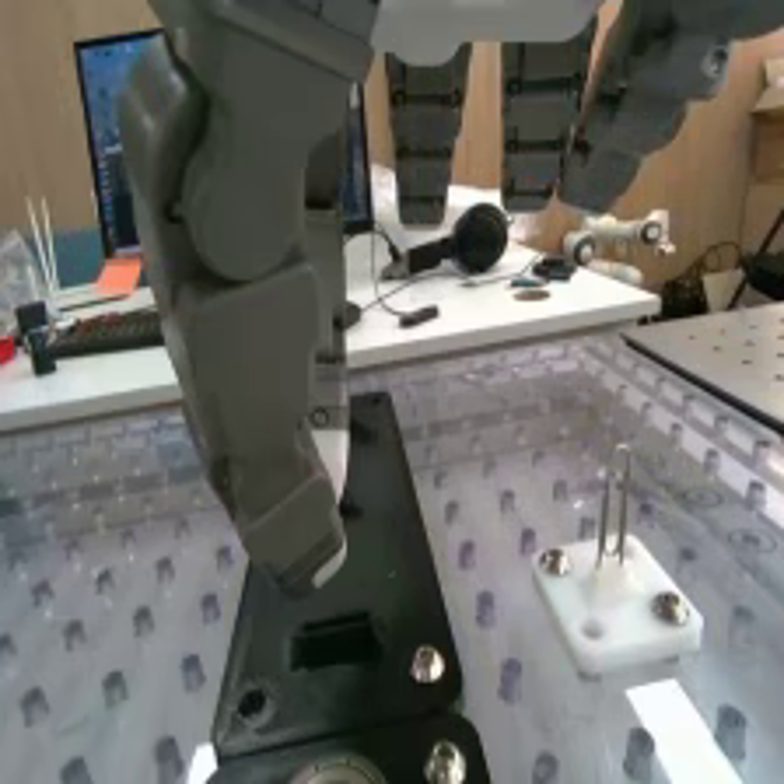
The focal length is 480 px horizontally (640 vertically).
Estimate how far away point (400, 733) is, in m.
0.122
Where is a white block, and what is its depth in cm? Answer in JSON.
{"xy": [617, 603], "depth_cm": 15.0}
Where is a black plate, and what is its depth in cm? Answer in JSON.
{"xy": [358, 579], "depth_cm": 17.0}
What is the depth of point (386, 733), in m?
0.122
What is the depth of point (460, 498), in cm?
21.9
